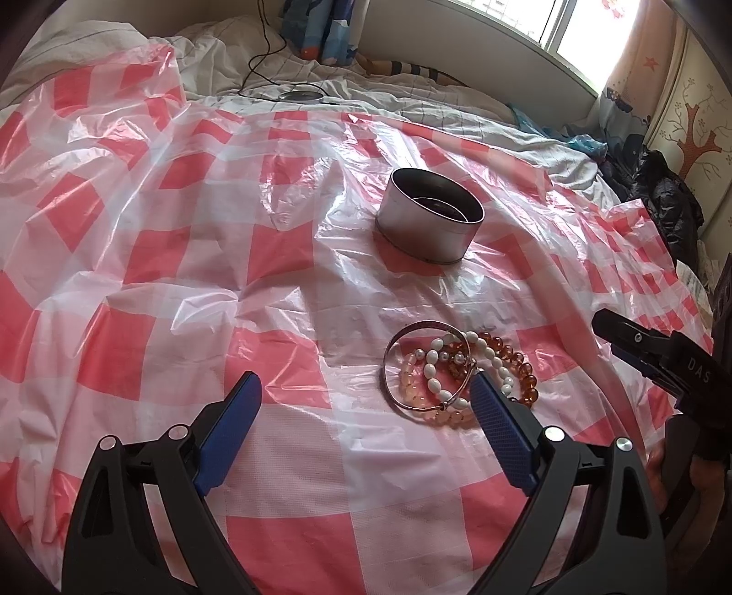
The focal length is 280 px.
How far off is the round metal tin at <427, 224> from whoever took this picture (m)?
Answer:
Depth: 0.224 meters.
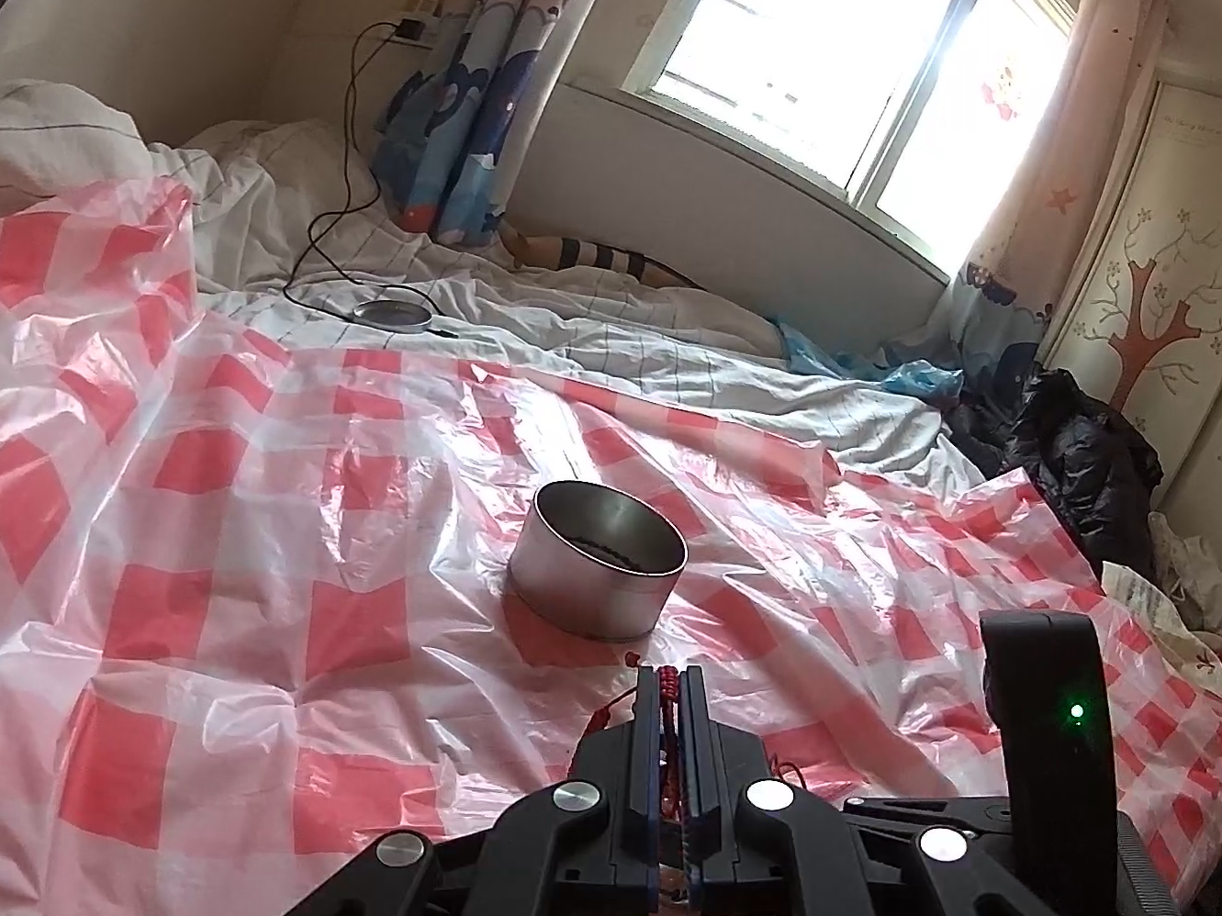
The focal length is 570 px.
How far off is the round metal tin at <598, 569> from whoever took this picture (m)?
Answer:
Depth: 0.291 meters.
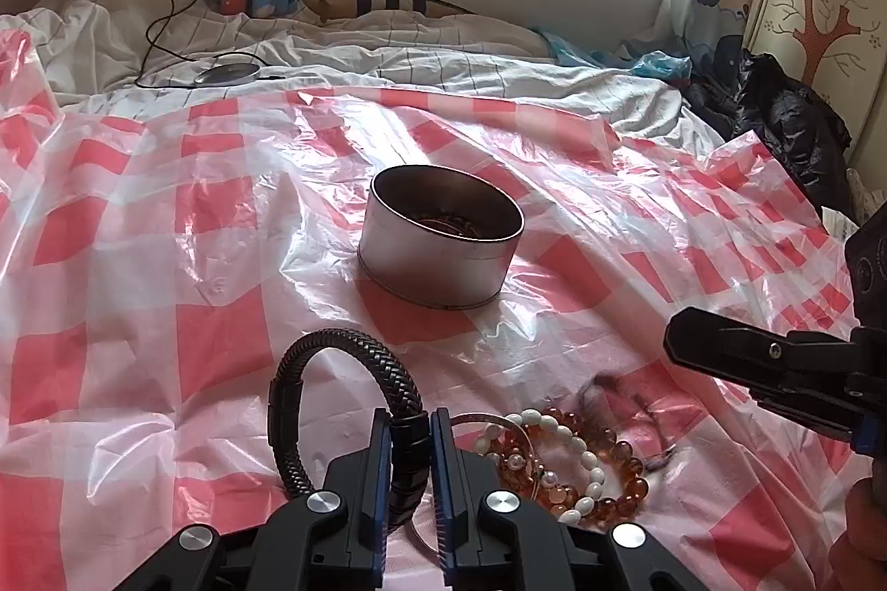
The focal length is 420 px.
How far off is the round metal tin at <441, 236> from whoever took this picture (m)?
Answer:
Depth: 0.211 meters.
